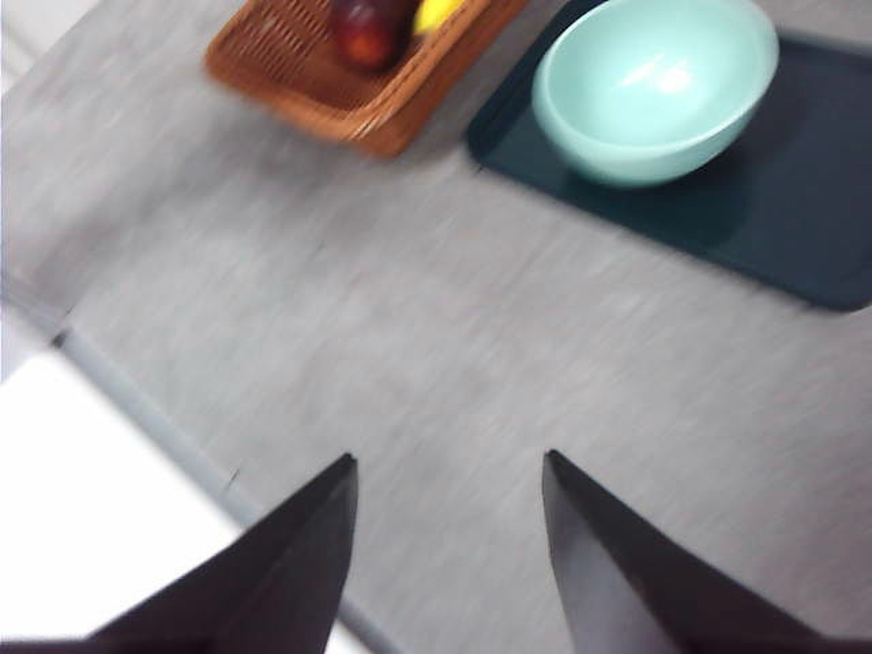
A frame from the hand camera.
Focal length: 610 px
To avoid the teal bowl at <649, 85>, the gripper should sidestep left.
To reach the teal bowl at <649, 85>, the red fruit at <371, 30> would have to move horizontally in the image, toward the right.
